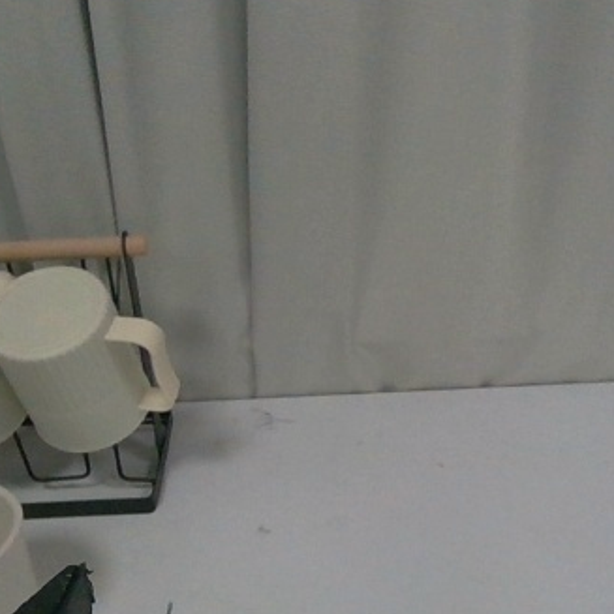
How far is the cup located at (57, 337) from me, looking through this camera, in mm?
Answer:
Roughly 427 millimeters.
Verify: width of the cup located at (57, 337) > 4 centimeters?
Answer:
Yes.
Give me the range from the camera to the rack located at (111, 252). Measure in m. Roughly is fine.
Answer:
Roughly 0.49 meters.
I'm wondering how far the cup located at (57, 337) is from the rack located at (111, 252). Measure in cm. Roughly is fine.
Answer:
Roughly 9 centimeters.
